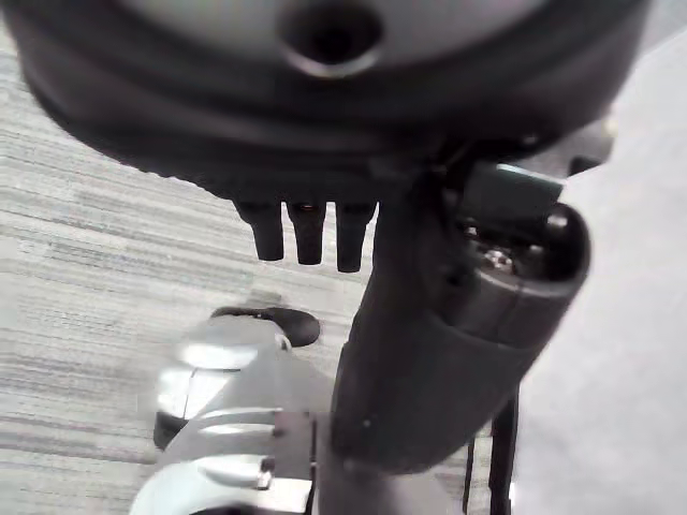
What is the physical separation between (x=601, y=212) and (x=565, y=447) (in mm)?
416

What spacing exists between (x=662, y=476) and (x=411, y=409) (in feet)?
1.86

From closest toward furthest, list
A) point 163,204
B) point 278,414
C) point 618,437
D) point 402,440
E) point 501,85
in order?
point 501,85 < point 402,440 < point 278,414 < point 618,437 < point 163,204

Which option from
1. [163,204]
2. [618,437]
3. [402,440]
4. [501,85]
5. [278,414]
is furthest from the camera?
[163,204]

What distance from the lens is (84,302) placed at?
53.7cm

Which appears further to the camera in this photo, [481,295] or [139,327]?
[139,327]

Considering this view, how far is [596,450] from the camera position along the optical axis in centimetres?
51.2

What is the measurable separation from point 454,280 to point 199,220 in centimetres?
61.7

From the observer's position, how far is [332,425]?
0.15m

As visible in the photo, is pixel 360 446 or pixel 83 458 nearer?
pixel 360 446

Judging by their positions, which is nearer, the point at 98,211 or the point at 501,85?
the point at 501,85

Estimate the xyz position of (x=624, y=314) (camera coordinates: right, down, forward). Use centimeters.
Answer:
(43.9, 7.1, 51.5)

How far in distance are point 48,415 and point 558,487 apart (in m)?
0.84

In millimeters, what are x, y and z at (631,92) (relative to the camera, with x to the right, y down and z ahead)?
(511, -317, 578)

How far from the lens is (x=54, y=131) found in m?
0.56

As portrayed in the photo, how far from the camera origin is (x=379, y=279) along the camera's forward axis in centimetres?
8.0

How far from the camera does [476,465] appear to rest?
0.69 meters

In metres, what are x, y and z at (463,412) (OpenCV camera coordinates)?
(0.033, 0.041, 0.093)

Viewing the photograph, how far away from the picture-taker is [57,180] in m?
0.55

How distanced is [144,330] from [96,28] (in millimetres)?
616

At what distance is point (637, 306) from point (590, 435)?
0.715 ft

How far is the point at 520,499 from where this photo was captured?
620 millimetres

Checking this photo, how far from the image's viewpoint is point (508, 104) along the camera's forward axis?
1.81 inches
